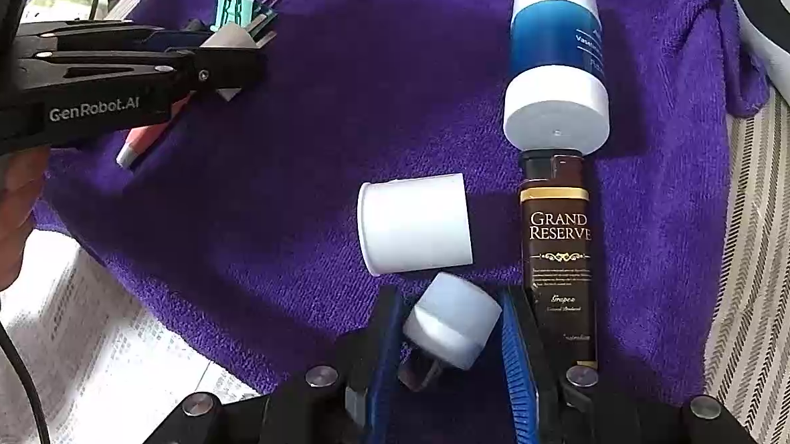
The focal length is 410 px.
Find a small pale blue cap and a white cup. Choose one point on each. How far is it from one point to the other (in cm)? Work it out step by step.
Small pale blue cap: at (453, 328), depth: about 10.5 cm
White cup: at (417, 225), depth: about 11.4 cm
Offset in the image plane: about 2.9 cm
Depth offset = 11.4 - 10.5 = 0.9 cm
Total distance = sqrt(offset in the image plane^2 + depth offset^2) = sqrt(2.9^2 + 0.9^2) = 3.0 cm
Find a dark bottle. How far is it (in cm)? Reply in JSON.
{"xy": [557, 248], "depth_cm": 12.2}
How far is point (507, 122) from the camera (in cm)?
13.1
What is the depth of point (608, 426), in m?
0.063
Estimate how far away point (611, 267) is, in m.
0.127
